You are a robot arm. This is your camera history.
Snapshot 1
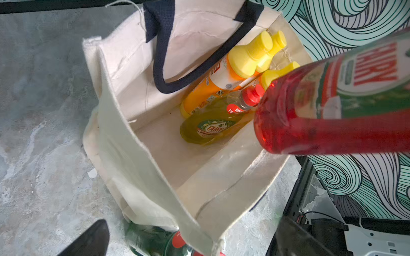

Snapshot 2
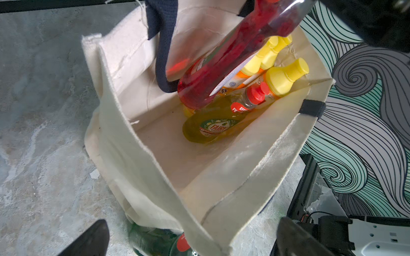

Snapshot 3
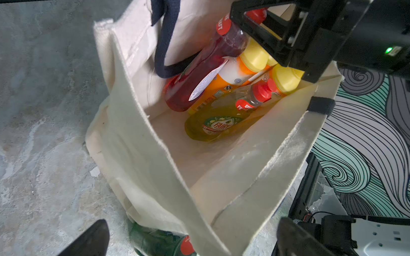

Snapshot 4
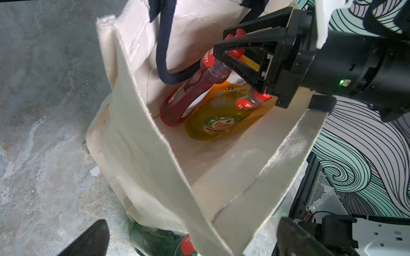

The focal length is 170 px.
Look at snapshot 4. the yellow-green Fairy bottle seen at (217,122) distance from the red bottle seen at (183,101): 7.8 centimeters.
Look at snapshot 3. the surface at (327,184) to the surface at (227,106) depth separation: 38.0 centimeters.
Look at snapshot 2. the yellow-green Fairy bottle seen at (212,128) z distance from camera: 34.2 centimeters.
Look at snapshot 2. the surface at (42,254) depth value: 21.6 centimeters.
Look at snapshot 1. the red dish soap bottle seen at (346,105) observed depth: 11.4 centimeters.
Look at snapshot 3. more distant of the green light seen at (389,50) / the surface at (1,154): The surface at (1,154).
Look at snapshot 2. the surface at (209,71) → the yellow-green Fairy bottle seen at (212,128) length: 14.2 centimeters.
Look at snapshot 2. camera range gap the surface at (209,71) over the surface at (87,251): 14.8 centimeters.
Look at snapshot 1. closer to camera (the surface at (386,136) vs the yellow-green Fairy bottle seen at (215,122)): The surface at (386,136).
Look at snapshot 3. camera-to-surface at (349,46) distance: 15.5 centimeters.
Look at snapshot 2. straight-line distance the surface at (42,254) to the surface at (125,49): 28.9 centimeters.
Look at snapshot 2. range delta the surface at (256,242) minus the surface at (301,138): 20.5 centimeters.
